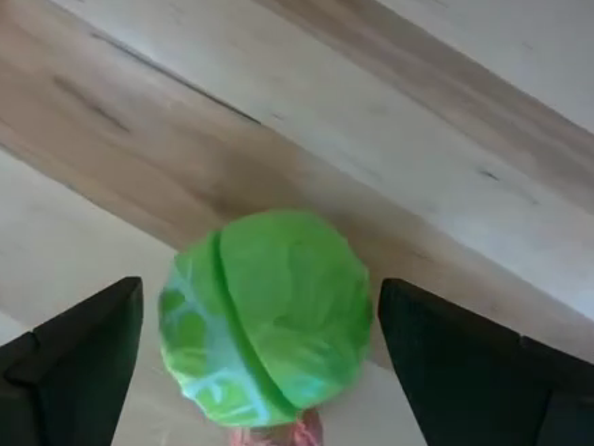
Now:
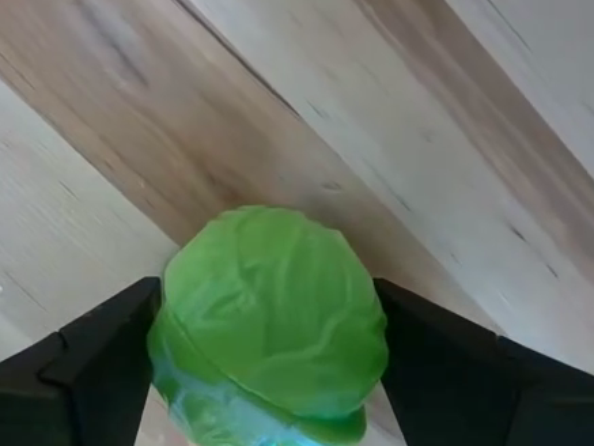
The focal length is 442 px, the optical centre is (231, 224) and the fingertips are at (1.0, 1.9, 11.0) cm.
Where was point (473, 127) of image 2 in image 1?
[420, 92]
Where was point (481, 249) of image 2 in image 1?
[459, 198]
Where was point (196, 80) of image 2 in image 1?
[169, 119]
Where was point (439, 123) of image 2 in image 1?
[387, 96]
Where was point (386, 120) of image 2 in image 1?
[339, 107]
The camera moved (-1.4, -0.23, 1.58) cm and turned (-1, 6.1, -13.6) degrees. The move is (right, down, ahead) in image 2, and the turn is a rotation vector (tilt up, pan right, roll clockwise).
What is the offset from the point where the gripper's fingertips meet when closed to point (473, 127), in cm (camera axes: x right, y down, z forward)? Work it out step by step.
Same point in image 1: (420, 92)
Lens distortion: small
Corrected for the turn = (420, 92) rotated by (1, -6.1, 13.6) degrees = (393, 130)
Shift in x = 393 - 473 = -80 px
Pixels from centre = 393 - 231 = 162 px
Depth = (focal length × move right - pixels from centre × move ahead) / shift = (442 × (-1.4) - 162 × 1.58) / (-80) = (-618.8 - 255.96) / (-80) = -874.76 / (-80) = 10.9 cm
Right of the camera = (x - centre x) × depth / focal length = (473 - 231) × 10.9 / 442 = 6.0 cm
Down from the camera = (y - centre y) × depth / focal length = (127 - 224) × 10.9 / 442 = -2.4 cm
Offset = (right, down, depth) - fingertips = (6.0, -2.4, 10.9) - (1.0, 1.9, 11.0) = (5.0, -4.3, -0.1) cm
Between the fingers? no
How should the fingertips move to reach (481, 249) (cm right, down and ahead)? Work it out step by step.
Same point in image 1: (459, 198)
Lens distortion: small
Corrected for the turn = (459, 198) rotated by (1, -6.1, 13.6) degrees = (403, 238)
Shift in x = 403 - 481 = -78 px
Pixels from centre = 403 - 231 = 172 px
Depth = (focal length × move right - pixels from centre × move ahead) / shift = (442 × (-1.4) - 172 × 1.58) / (-78) = (-618.8 - 271.76) / (-78) = -890.56 / (-78) = 11.4 cm
Right of the camera = (x - centre x) × depth / focal length = (481 - 231) × 11.4 / 442 = 6.4 cm
Down from the camera = (y - centre y) × depth / focal length = (249 - 224) × 11.4 / 442 = 0.6 cm
Offset = (right, down, depth) - fingertips = (6.4, 0.6, 11.4) - (1.0, 1.9, 11.0) = (5.4, -1.3, 0.4) cm
Between the fingers? no
